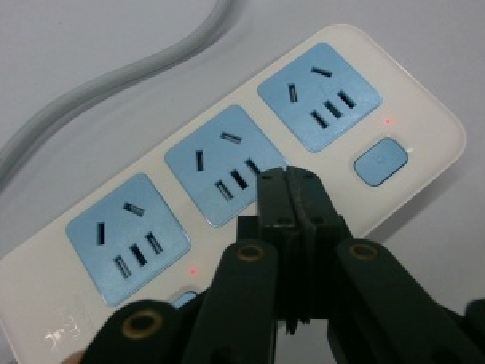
**Question:** Check the length of the blue button near (382, 160). Report lengths in cm.
**Answer:** 1.8

**Question:** Need depth of the blue button near (382, 160) from the camera. Report lengths in cm.
**Answer:** 11.8

**Question:** Find the depth of the power strip. Report lengths in cm.
**Answer:** 12.5

**Question:** I'd like to know the width of the blue button near (382, 160). Report lengths in cm.
**Answer:** 1.1

